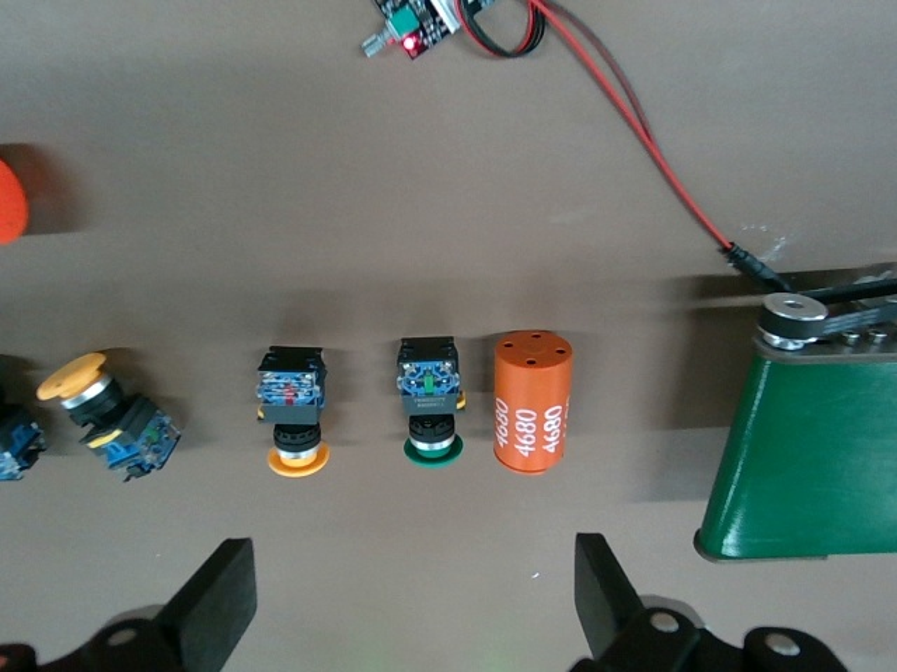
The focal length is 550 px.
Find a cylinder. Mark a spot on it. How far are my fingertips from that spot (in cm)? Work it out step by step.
Where the fingertips would meet: pixel (418, 547), depth: about 16.4 cm
Cylinder: pixel (534, 360), depth: about 30.5 cm
Forward = object depth - fingertip depth = 30.5 - 16.4 = 14.1 cm
Right of the fingertips: about 5.6 cm
Down from the fingertips: about -5.2 cm
Straight-line distance = sqrt(forward^2 + right^2 + down^2) = sqrt(14.1^2 + 5.6^2 + (-5.2)^2) = 16.0 cm
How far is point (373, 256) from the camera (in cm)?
30.8
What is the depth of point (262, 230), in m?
0.297
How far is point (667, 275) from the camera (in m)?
0.318
